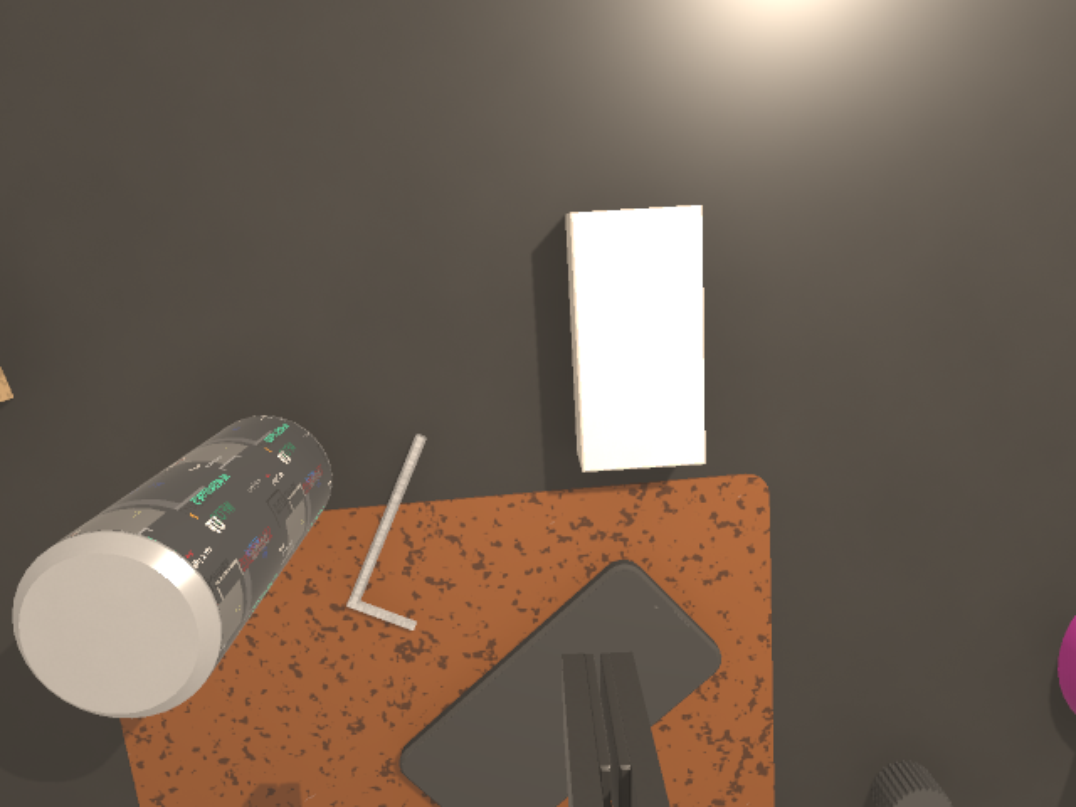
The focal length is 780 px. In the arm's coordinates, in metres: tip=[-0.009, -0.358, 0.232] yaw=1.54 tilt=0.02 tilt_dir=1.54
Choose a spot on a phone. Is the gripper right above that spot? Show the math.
Phone: pixel (523, 693)
Spot straight below the gripper: (551, 434)
Gap right in the picture ≈ -0.016 m
Gap up in the picture ≈ -0.117 m
Picture right, in the arm's axes = (cos(yaw), sin(yaw)) = (cos(1.54), sin(1.54)) = (0.031, 1.000)
Picture up, in the arm's axes = (-sin(yaw), cos(yaw)) = (-1.000, 0.031)
Move = gap right * picture right + gap up * picture up = -0.016 * (0.031, 1.000) + (-0.117) * (-1.000, 0.031) = (0.117, -0.020) m
Target = tip + move = (-0.009, -0.358) + (0.117, -0.020) = (0.108, -0.378) m
Distance to move = sqrt(0.117^2 + (-0.020)^2) = 0.119 m
Lined up (within 0.02 m)? 0.119 >= 0.02, so no
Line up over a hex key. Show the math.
Hex key: pixel (380, 540)
Spot straight below the gripper: (551, 434)
Gap right in the picture ≈ -0.075 m
Gap up in the picture ≈ -0.043 m
Picture right, in the arm's axes = (cos(yaw), sin(yaw)) = (cos(1.54), sin(1.54)) = (0.031, 1.000)
Picture up, in the arm's axes = (-sin(yaw), cos(yaw)) = (-1.000, 0.031)
Move = gap right * picture right + gap up * picture up = -0.075 * (0.031, 1.000) + (-0.043) * (-1.000, 0.031) = (0.041, -0.076) m
Target = tip + move = (-0.009, -0.358) + (0.041, -0.076) = (0.032, -0.434) m
Distance to move = sqrt(0.041^2 + (-0.076)^2) = 0.086 m
Lined up to begin with (within 0.02 m)? 0.086 >= 0.02, so no
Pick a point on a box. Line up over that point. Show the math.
Box: pixel (638, 337)
Spot straight below the gripper: (551, 434)
Gap right in the picture ≈ 0.032 m
Gap up in the picture ≈ 0.044 m
Picture right, in the arm's axes = (cos(yaw), sin(yaw)) = (cos(1.54), sin(1.54)) = (0.031, 1.000)
Picture up, in the arm's axes = (-sin(yaw), cos(yaw)) = (-1.000, 0.031)
Move = gap right * picture right + gap up * picture up = 0.032 * (0.031, 1.000) + 0.044 * (-1.000, 0.031) = (-0.043, 0.033) m
Target = tip + move = (-0.009, -0.358) + (-0.043, 0.033) = (-0.052, -0.325) m
Distance to move = sqrt((-0.043)^2 + 0.033^2) = 0.054 m
Lined up to begin with (within 0.02 m)? 0.054 >= 0.02, so no
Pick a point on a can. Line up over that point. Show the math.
Can: pixel (170, 570)
Spot straight below the gripper: (551, 434)
Gap right in the picture ≈ -0.102 m
Gap up in the picture ≈ 0.003 m
Picture right, in the arm's axes = (cos(yaw), sin(yaw)) = (cos(1.54), sin(1.54)) = (0.031, 1.000)
Picture up, in the arm's axes = (-sin(yaw), cos(yaw)) = (-1.000, 0.031)
Move = gap right * picture right + gap up * picture up = -0.102 * (0.031, 1.000) + 0.003 * (-1.000, 0.031) = (-0.006, -0.102) m
Target = tip + move = (-0.009, -0.358) + (-0.006, -0.102) = (-0.015, -0.460) m
Distance to move = sqrt((-0.006)^2 + (-0.102)^2) = 0.102 m
Lined up to begin with (within 0.02 m)? 0.102 >= 0.02, so no
